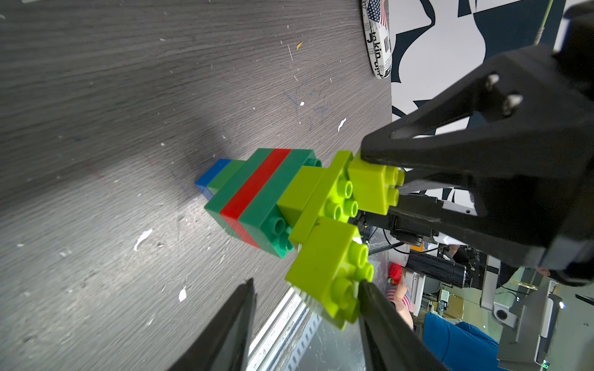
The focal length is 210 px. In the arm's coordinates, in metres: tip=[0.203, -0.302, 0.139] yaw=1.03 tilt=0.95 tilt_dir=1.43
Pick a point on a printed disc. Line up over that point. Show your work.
Printed disc: at (377, 39)
Where the gripper would land: (183, 230)
Offset right in the image ~ 0.339 m
Offset up in the image ~ 0.245 m
Image right, in the arm's axes = (cos(yaw), sin(yaw)) = (cos(1.03), sin(1.03)) = (0.515, 0.857)
Image up, in the arm's axes = (-sin(yaw), cos(yaw)) = (-0.857, 0.515)
Move = offset right * image right + offset up * image up = 0.339 * (0.515, 0.857) + 0.245 * (-0.857, 0.515) = (-0.035, 0.417) m
Target = tip + move = (0.203, -0.302) + (-0.035, 0.417) = (0.168, 0.115) m
Distance to move = sqrt((-0.035)**2 + 0.417**2) = 0.418 m
Already lined up (within 0.02 m)? 0.418 >= 0.02, so no
